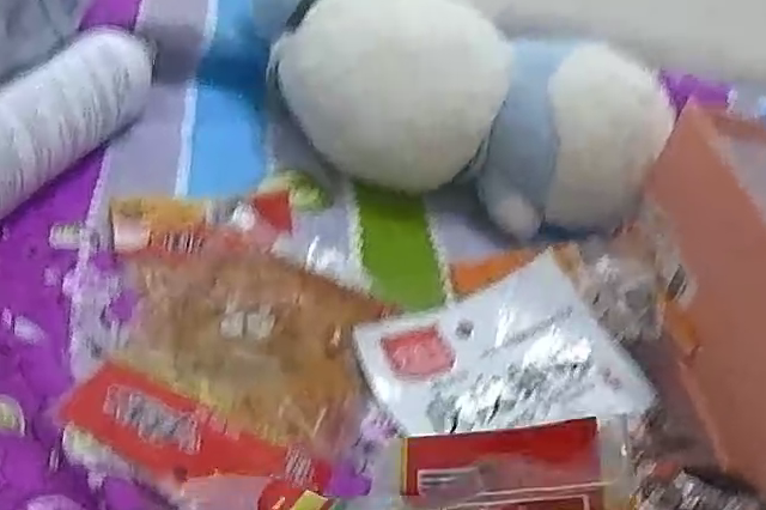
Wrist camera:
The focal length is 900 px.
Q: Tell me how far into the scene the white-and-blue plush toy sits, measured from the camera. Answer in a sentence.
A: Measured from the camera, the white-and-blue plush toy is 465 mm away.
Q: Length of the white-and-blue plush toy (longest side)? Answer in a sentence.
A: The overall length of the white-and-blue plush toy works out to 239 mm.
